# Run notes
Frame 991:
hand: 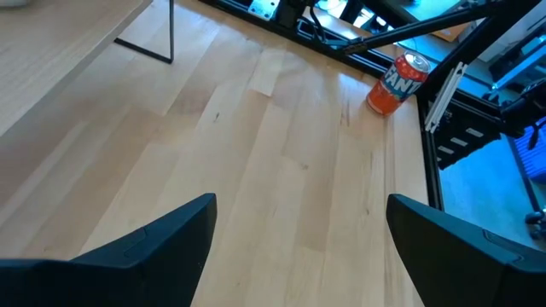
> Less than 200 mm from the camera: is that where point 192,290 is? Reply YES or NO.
YES.
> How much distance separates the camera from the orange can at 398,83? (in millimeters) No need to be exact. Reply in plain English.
Somewhere near 501 mm.
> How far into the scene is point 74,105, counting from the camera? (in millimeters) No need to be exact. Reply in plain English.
Roughly 380 mm from the viewpoint.
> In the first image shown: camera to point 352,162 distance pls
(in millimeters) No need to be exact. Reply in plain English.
Maybe 484 mm.
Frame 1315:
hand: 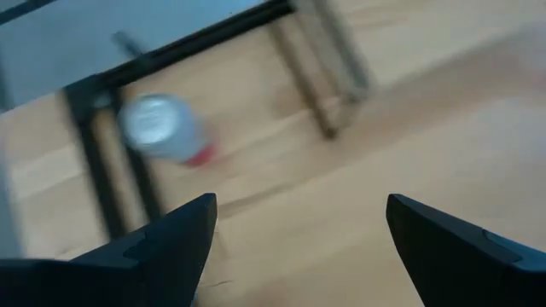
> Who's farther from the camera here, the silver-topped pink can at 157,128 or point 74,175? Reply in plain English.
Point 74,175 is further.
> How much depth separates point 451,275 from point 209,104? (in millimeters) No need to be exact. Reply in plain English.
Point 209,104 is 326 mm farther back.
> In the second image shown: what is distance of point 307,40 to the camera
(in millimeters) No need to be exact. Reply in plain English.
About 405 mm from the camera.
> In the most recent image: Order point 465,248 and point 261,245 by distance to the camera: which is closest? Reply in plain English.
Point 465,248 is the nearer one.
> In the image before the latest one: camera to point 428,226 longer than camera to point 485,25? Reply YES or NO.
NO.
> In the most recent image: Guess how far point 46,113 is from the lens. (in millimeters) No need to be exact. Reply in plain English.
Roughly 406 mm.
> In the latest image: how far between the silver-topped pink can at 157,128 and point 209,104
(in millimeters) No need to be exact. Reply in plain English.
144 mm
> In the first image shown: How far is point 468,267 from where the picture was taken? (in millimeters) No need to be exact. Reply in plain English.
It's about 65 mm away.
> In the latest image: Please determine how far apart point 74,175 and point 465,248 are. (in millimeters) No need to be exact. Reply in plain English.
About 459 mm, straight-line.
